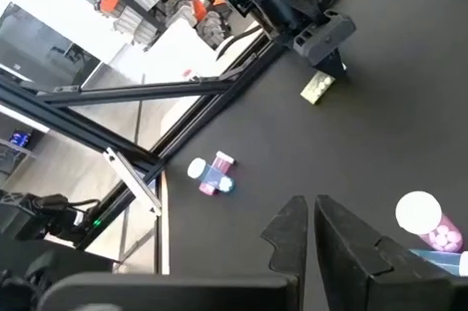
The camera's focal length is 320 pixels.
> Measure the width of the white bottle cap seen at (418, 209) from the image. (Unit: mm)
Roughly 27 millimeters
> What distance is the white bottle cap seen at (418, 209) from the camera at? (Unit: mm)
Roughly 199 millimeters
